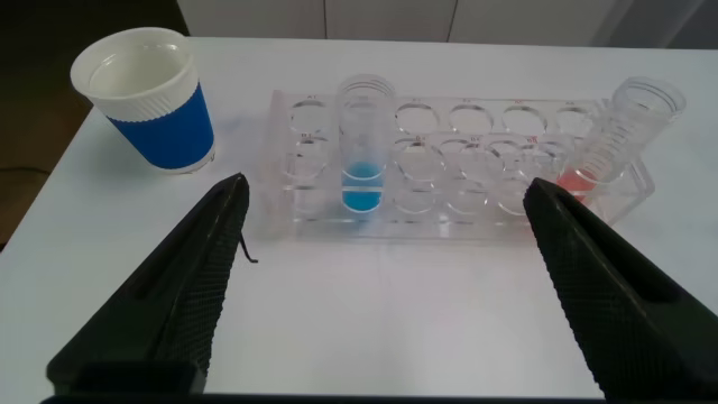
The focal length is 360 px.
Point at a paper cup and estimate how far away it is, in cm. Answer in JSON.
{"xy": [132, 72], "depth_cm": 25.1}
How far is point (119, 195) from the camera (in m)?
0.290
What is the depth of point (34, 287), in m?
0.249
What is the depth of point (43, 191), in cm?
29.1
